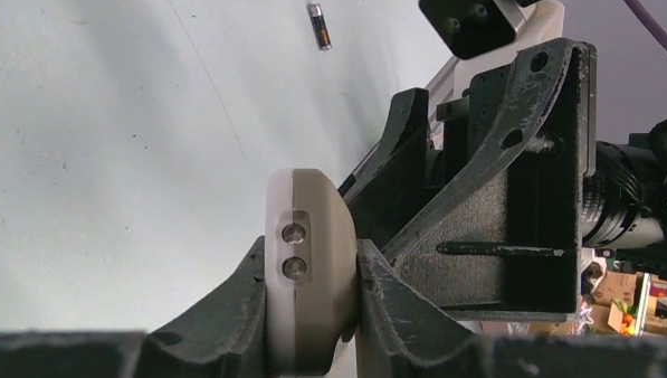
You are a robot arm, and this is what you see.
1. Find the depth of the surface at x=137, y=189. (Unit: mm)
321 mm
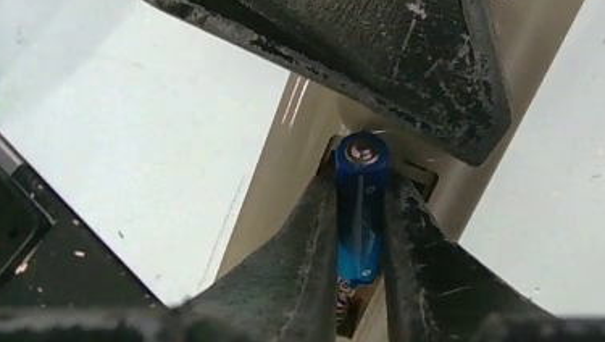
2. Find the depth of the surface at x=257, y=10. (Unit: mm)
123 mm
